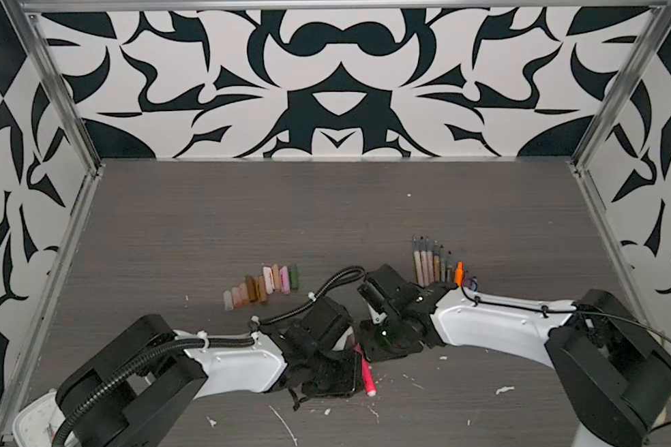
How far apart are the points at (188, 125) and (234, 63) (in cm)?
20.3
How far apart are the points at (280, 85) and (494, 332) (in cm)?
73.4
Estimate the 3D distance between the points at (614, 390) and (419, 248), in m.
0.60
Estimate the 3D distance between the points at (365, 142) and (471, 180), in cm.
26.8
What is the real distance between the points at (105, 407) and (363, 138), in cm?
89.8
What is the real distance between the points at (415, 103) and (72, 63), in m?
0.73
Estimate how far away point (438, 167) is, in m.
1.26
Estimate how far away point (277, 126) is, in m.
1.20
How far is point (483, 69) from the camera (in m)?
1.09
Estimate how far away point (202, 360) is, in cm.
50.9
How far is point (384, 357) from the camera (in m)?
0.83
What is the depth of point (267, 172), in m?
1.25
